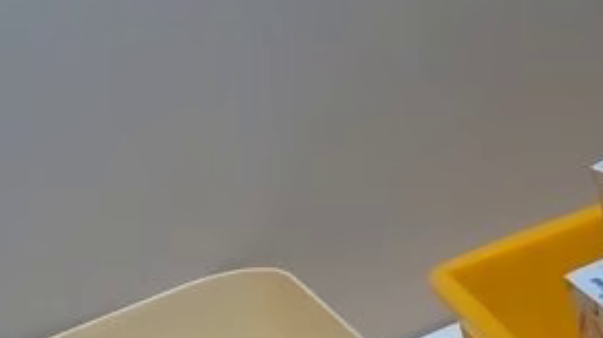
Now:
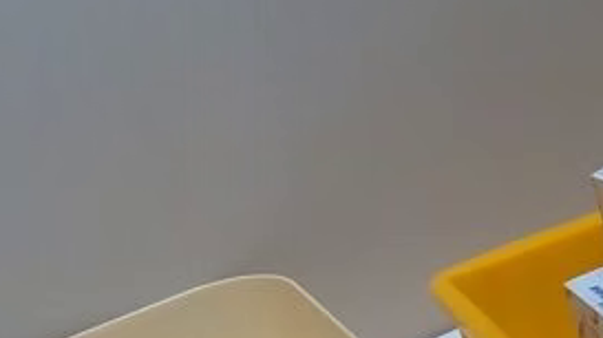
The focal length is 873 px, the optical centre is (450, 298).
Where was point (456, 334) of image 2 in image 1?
[456, 328]
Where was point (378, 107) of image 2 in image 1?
[377, 99]
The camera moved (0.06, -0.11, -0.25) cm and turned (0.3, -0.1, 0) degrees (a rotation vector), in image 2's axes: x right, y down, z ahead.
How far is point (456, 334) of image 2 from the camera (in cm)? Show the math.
Same point in image 1: (456, 328)
Lens distortion: small
Corrected for the turn = (456, 328) rotated by (-0.3, 0.1, 0) degrees = (458, 333)
Parallax in x = 458 − 456 = 2 px, too small to triangulate
Depth ≈ 51.9 cm
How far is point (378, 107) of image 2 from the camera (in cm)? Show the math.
Same point in image 1: (377, 99)
Lens distortion: small
Corrected for the turn = (377, 99) rotated by (-0.3, 0.1, 0) degrees = (379, 104)
Parallax in y = 104 − 107 = -3 px, too small to triangulate
Depth ≈ 47.4 cm
